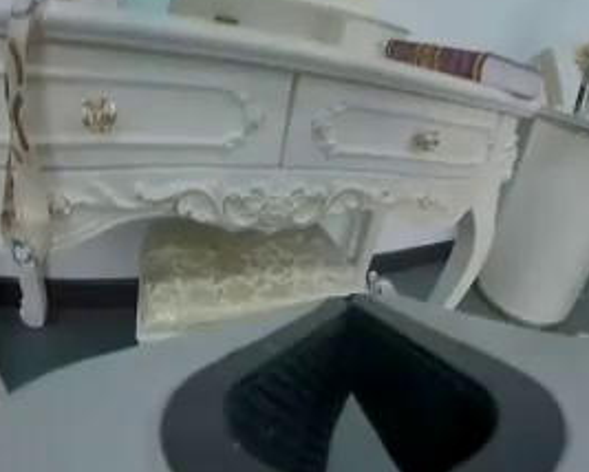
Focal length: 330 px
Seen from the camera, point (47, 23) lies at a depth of 213 millimeters.
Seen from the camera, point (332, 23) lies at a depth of 586 millimeters.
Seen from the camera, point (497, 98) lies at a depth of 430 millimeters.
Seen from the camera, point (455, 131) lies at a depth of 444 millimeters.
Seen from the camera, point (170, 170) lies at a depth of 355 millimeters.
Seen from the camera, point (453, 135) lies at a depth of 447 millimeters.
